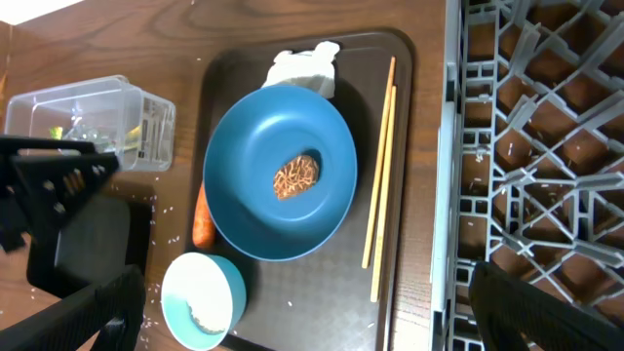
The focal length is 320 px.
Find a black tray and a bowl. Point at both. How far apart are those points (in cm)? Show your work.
Black tray: pixel (332, 320), depth ~ 36.5 cm
Bowl: pixel (283, 125), depth ~ 40.9 cm
Offset across the image ~ 24.0 cm
Depth offset = 40.9 - 36.5 = 4.4 cm
Distance = sqrt(offset across the image**2 + depth offset**2) = sqrt(24.0**2 + 4.4**2) = 24.4 cm
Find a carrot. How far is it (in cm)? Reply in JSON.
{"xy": [205, 229], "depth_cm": 43.1}
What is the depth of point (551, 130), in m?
0.291
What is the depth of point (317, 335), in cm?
37.2
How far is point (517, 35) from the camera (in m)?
0.306
